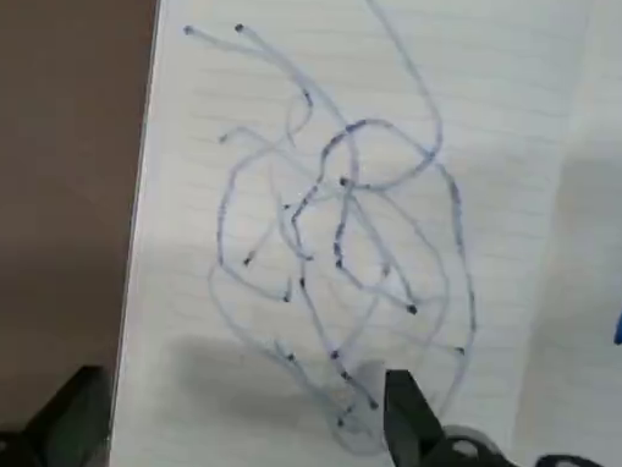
I need the distance from the fingertips to the scribbled page @ 593,391.
Answer: 114 millimetres
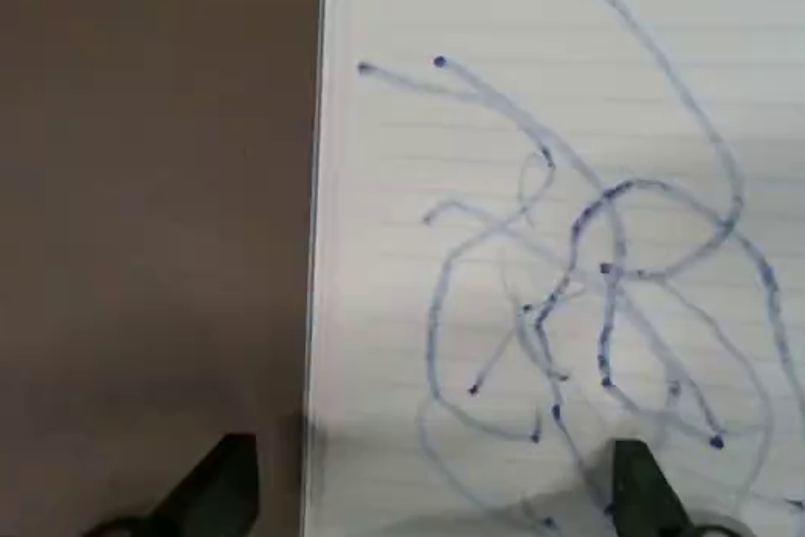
I need the distance from the fingertips to the notebook.
Answer: 86 millimetres
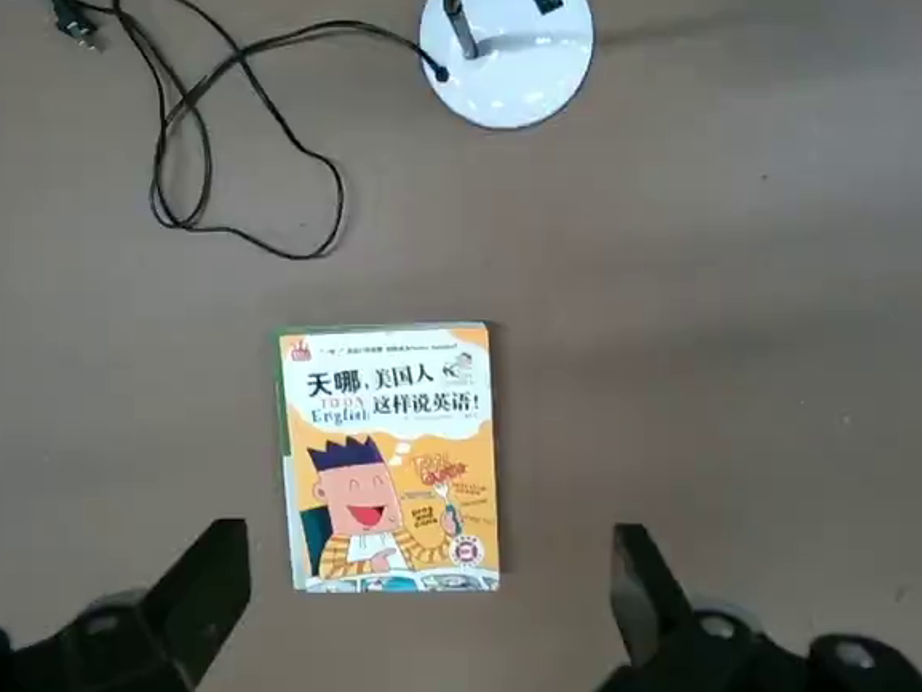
I need the distance from the fingertips to the orange-yellow book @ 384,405.
Answer: 385 millimetres
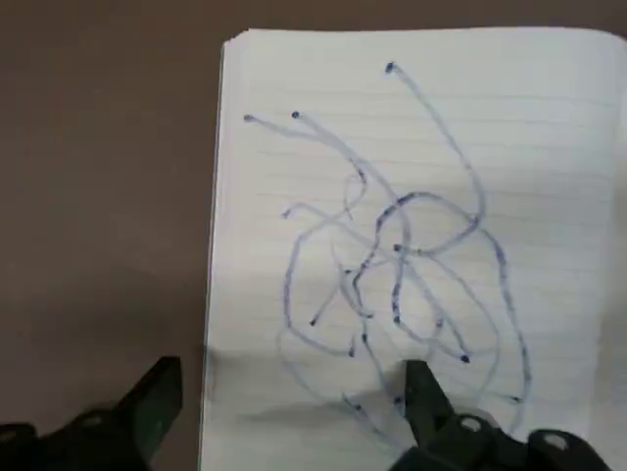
I need the distance from the fingertips to the notebook.
Answer: 86 millimetres
